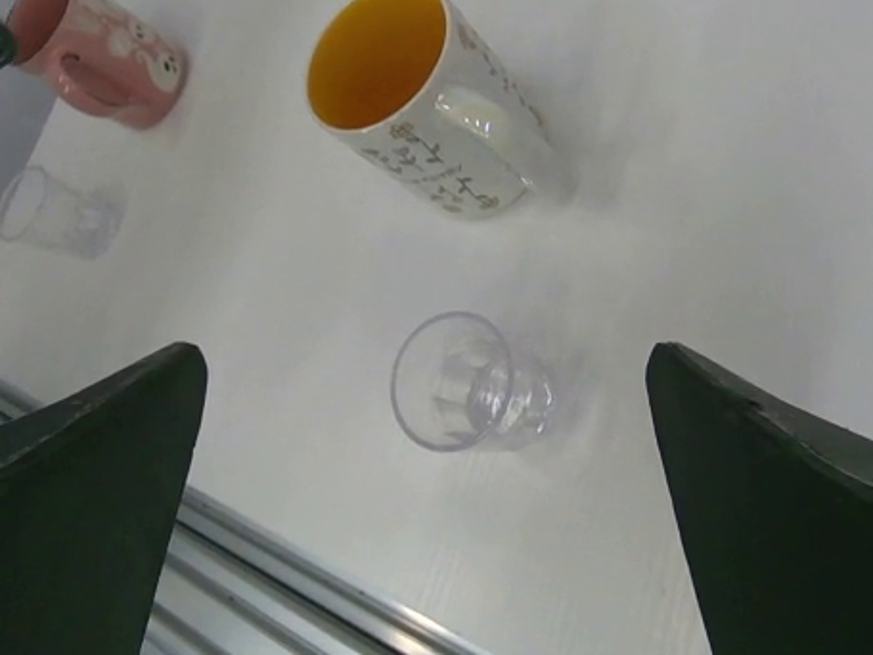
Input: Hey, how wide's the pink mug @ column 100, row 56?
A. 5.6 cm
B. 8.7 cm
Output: B. 8.7 cm
